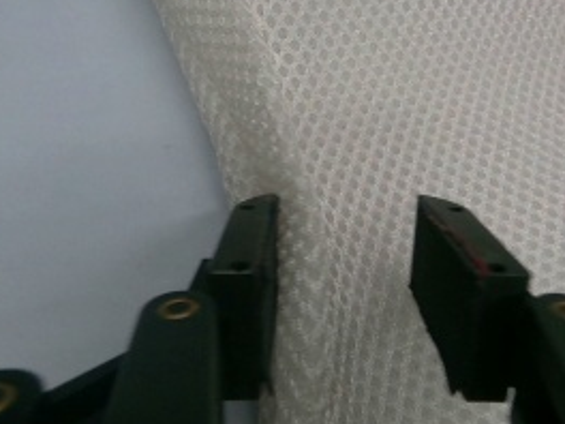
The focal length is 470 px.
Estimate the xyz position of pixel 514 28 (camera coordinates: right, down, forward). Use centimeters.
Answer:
(7.2, -5.7, 14.1)

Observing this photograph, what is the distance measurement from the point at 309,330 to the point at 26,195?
78mm

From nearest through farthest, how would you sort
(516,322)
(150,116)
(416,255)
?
(516,322) → (416,255) → (150,116)

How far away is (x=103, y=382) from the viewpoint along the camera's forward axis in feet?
0.211

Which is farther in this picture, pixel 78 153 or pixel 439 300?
pixel 78 153

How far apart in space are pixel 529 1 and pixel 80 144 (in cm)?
14.5

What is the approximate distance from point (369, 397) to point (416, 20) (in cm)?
10.3

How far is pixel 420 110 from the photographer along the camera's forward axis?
12.0 cm

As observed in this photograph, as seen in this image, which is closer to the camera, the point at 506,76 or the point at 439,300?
the point at 439,300

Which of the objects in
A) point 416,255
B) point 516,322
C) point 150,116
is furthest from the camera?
point 150,116

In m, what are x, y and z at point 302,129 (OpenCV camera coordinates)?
(0.005, -0.019, 0.108)

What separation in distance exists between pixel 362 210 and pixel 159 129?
61 millimetres

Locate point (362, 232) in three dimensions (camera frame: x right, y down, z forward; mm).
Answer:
(17, 4, 100)

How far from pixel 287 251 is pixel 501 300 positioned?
0.041 metres

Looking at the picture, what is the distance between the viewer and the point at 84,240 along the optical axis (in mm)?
113

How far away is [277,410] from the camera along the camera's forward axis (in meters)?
0.083

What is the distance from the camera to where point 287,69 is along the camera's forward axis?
0.113 meters

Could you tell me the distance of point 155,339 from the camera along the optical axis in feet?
0.204

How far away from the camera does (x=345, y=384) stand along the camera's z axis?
0.089 meters

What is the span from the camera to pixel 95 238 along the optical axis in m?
0.113

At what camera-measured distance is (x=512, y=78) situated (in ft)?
0.436

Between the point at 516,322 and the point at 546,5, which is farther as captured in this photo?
the point at 546,5

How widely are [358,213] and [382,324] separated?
0.96 inches
